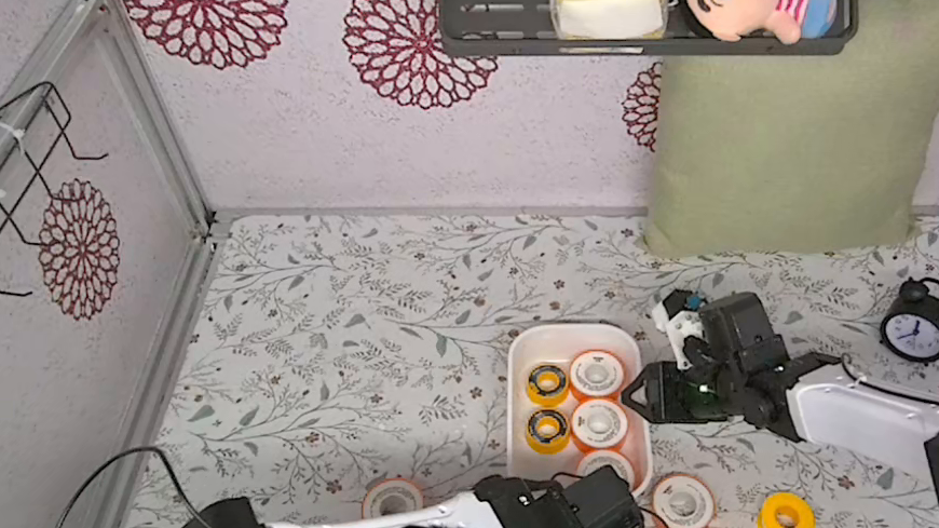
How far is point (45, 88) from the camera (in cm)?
85.1
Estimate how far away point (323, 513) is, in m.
0.931
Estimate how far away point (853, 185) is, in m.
1.063
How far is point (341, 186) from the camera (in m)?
1.242
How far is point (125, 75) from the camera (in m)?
1.050
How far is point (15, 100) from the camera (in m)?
0.825
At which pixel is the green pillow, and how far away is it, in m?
(754, 152), 1.032 m
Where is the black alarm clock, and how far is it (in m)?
(925, 314), 1.018 m
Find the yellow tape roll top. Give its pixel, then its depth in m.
(784, 516), 0.917 m
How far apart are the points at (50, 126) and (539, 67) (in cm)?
58.8
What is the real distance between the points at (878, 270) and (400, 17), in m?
0.758
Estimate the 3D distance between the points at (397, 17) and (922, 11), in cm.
64.6
